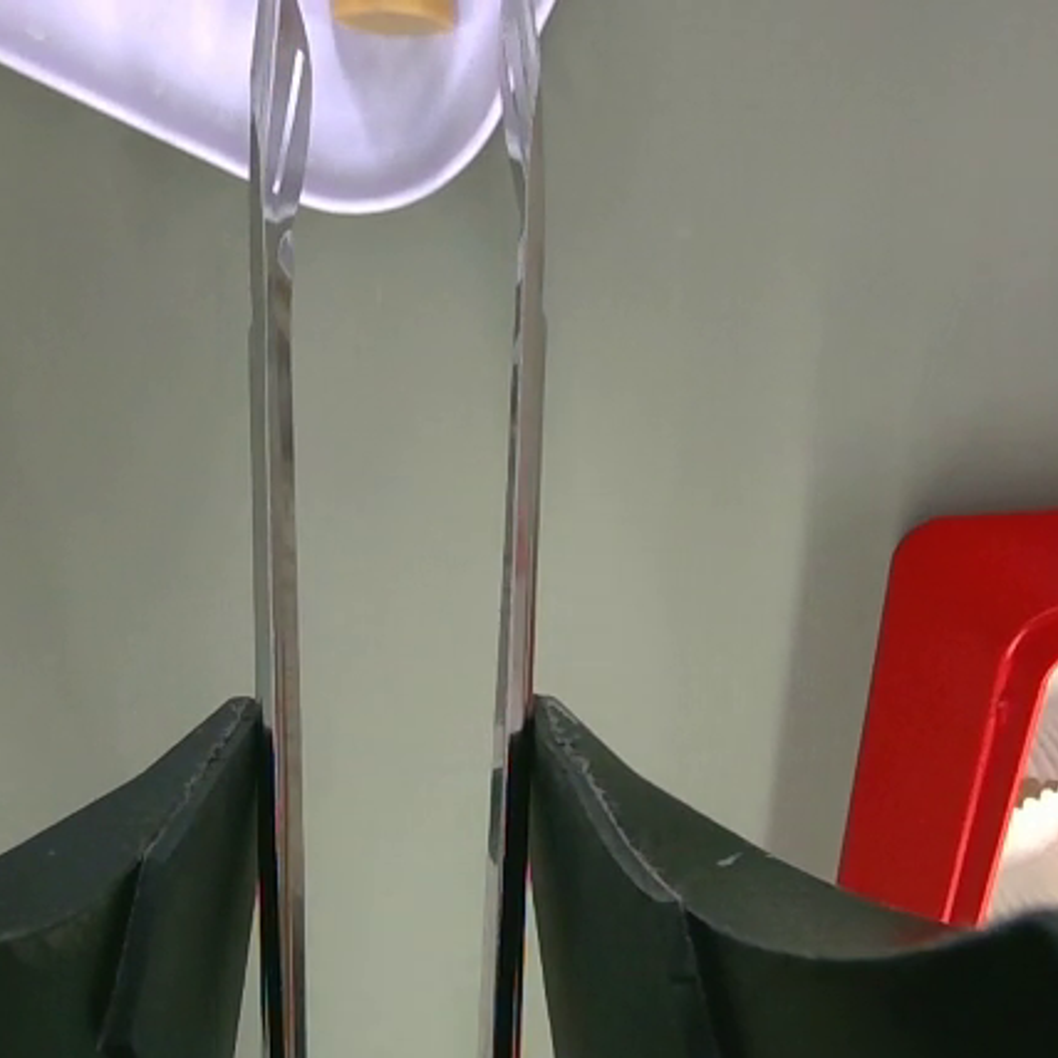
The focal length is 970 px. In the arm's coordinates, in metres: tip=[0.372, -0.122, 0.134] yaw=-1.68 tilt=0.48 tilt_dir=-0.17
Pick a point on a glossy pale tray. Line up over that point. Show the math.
Glossy pale tray: pixel (405, 105)
Where the gripper would land: (384, 503)
Error right in the image ≈ 0.006 m
Error up in the image ≈ 0.093 m
Image right, in the arm's axes = (cos(yaw), sin(yaw)) = (cos(-1.68), sin(-1.68)) = (-0.109, -0.994)
Image up, in the arm's axes = (-sin(yaw), cos(yaw)) = (0.994, -0.109)
Move = error right × image right + error up × image up = 0.006 × (-0.109, -0.994) + 0.093 × (0.994, -0.109) = (0.092, -0.016) m
Target = tip + move = (0.372, -0.122) + (0.092, -0.016) = (0.464, -0.138) m
Distance to move = √(0.092² + (-0.016)²) = 0.093 m
Lined up already (within 0.02 m)? 0.093 ≥ 0.02, so no
